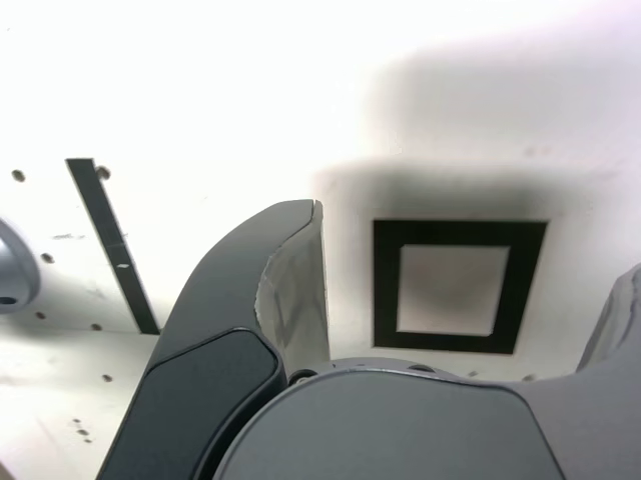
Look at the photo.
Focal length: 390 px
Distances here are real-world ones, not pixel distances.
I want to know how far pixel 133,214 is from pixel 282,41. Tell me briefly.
About 0.149 m, straight-line.
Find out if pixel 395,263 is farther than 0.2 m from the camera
yes
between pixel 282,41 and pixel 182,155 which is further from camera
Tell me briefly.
pixel 182,155
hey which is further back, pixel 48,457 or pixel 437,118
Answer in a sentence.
Pixel 48,457 is deeper.
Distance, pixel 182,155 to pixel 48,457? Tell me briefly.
About 0.463 m.
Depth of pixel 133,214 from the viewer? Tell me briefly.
About 0.258 m from the camera.
